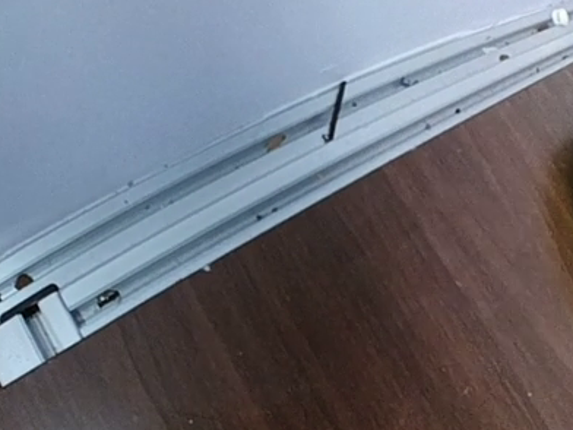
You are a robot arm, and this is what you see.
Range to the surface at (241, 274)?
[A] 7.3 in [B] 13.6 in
[A]

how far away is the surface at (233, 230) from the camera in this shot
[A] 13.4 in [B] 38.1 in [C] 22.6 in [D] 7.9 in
[D]

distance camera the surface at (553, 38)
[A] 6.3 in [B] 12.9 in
[B]

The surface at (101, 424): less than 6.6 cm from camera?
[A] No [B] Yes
[A]

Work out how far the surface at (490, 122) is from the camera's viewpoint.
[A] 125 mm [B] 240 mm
[B]

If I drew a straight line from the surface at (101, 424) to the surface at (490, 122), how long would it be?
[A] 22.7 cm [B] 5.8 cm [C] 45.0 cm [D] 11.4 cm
[A]

